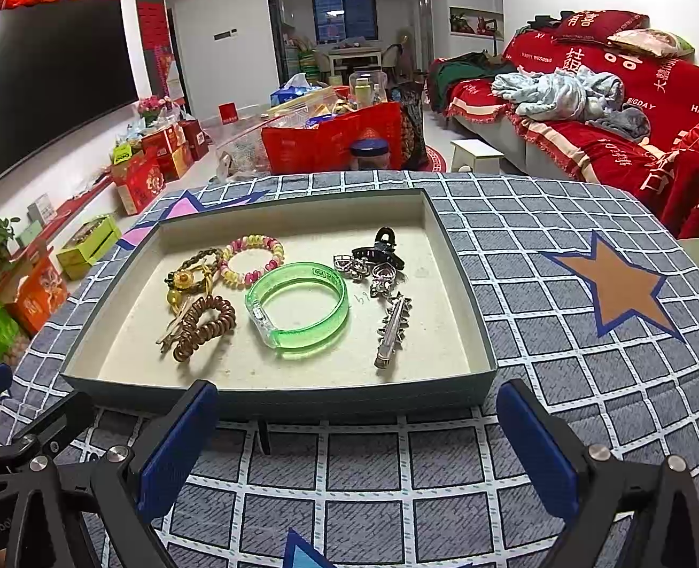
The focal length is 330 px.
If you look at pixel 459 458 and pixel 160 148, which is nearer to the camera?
pixel 459 458

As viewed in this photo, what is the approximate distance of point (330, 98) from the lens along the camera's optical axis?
944mm

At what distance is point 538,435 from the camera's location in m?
0.07

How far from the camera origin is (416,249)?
285mm

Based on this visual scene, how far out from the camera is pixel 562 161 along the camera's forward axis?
978 mm

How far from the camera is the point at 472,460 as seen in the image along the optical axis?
0.478 feet

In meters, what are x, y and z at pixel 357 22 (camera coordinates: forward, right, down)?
(4.249, 0.109, -4.417)

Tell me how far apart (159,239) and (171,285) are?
10.0cm

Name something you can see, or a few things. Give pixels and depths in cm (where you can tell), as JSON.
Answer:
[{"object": "green bangle", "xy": [297, 312]}, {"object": "tablecloth", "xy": [580, 379], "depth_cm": 16.9}, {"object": "tray", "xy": [280, 398], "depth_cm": 15.6}, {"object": "silver clip", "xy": [391, 331], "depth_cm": 20.5}]

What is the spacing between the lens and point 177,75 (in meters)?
2.83

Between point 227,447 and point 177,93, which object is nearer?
point 227,447

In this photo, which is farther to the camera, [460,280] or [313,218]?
[313,218]

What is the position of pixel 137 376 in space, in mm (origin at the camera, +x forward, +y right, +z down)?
(202, -159, 69)

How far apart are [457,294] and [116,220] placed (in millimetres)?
2325

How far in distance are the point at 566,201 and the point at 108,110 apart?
288.7 cm

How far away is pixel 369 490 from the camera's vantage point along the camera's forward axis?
14.1cm

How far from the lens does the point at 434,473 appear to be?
144 millimetres

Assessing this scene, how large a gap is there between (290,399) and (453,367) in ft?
0.33
